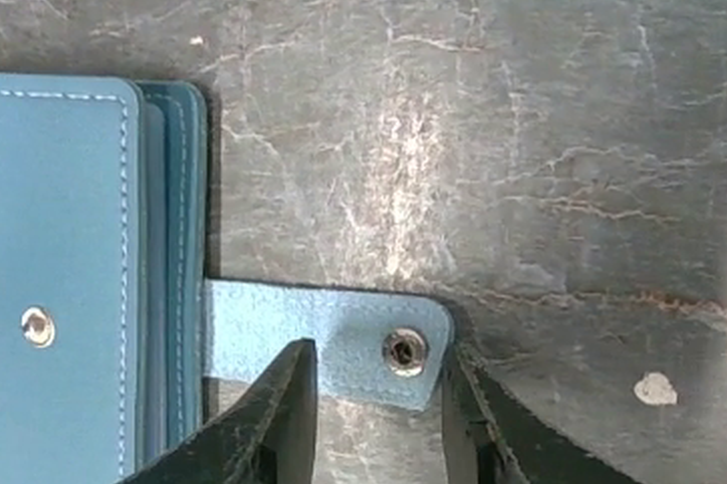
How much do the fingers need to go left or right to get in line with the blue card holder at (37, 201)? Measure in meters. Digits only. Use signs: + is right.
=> -0.069
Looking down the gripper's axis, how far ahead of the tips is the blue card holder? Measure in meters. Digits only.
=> 0.031
